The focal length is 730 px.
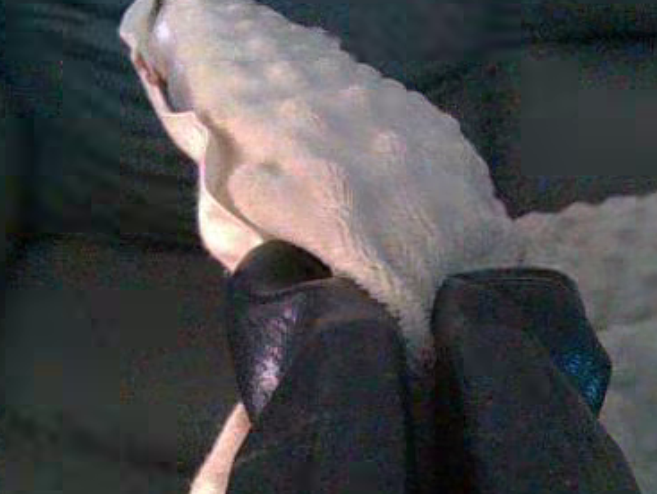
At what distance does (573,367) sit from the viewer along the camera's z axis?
8.3 centimetres

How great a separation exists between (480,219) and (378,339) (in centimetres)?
4.7

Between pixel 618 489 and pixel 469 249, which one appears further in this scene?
pixel 469 249

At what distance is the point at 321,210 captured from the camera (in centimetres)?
10.2

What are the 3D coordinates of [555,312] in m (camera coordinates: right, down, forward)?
(0.028, 0.008, 0.088)

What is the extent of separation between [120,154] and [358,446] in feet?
2.185

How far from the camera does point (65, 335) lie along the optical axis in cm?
58.7

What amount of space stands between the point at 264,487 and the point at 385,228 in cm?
4.6

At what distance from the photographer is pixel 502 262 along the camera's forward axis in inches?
4.29

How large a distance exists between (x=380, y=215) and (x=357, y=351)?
0.110ft

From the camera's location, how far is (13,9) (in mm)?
681

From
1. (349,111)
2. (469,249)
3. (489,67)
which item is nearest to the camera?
(469,249)

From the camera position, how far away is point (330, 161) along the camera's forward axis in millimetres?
111

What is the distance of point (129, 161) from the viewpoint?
0.690 m

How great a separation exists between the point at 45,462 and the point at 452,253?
0.455 meters

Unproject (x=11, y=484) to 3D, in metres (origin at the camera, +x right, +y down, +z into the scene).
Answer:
(-0.200, 0.150, 0.462)

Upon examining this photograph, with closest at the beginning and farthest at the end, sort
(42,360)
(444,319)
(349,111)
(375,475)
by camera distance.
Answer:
1. (375,475)
2. (444,319)
3. (349,111)
4. (42,360)

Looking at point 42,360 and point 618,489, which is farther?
point 42,360

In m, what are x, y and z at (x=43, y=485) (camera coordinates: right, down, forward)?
(-0.181, 0.153, 0.465)

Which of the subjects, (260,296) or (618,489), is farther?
(260,296)

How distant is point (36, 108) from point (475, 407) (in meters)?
0.712

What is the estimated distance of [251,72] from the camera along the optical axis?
154mm

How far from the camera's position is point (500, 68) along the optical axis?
82.5cm
